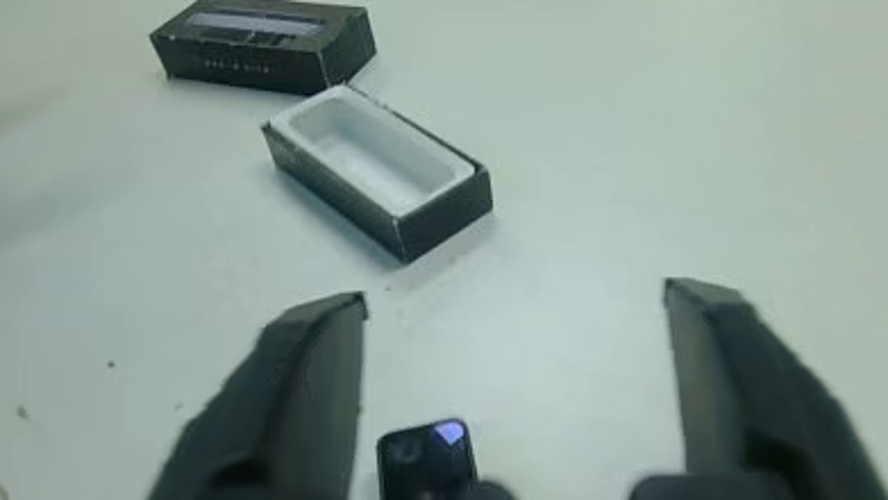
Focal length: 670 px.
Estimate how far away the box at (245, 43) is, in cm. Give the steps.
Physical size ≈ 12.6 cm
Opposite edges: (150, 36), (372, 53)
Size in pixels = √((372 - 150)² + (53 - 36)²) = 223 px
Distance from the camera = focal length × physical size / size in pixels = 670 × 12.6 / 223 = 37.9 cm
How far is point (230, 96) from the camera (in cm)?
37.5
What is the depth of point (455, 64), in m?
0.38
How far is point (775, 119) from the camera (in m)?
0.32
